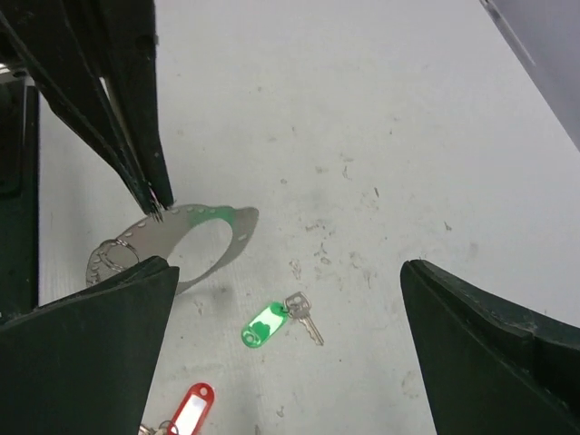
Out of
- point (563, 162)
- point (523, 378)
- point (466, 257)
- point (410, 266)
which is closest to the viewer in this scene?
point (523, 378)

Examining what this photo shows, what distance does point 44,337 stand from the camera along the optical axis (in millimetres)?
75

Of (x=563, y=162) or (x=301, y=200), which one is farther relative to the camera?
(x=563, y=162)

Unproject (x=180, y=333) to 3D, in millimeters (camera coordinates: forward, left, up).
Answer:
(341, 95, -100)

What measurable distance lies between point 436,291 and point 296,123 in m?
0.392

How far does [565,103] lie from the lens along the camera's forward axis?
0.615m

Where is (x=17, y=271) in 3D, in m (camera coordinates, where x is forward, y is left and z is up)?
(0.336, 0.232, -0.046)

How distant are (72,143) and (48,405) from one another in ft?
1.274

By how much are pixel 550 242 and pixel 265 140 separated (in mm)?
371

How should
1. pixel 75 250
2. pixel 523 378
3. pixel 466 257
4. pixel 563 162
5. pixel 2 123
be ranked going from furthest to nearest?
1. pixel 563 162
2. pixel 466 257
3. pixel 2 123
4. pixel 75 250
5. pixel 523 378

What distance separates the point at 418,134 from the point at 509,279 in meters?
0.209

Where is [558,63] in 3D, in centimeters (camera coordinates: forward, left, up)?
(62.4, -43.5, 25.0)

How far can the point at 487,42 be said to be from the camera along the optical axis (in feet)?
2.137

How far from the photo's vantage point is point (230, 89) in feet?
1.583

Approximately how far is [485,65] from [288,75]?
0.335 meters

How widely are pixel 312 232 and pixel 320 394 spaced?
15.6cm

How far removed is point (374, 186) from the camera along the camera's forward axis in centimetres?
46.0

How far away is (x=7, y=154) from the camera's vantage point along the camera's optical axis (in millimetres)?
375

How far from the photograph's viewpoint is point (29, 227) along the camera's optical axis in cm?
35.4

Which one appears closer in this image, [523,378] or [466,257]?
[523,378]

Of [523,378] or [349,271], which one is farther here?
[349,271]

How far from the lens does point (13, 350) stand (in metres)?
0.067

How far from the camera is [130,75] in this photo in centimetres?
16.1
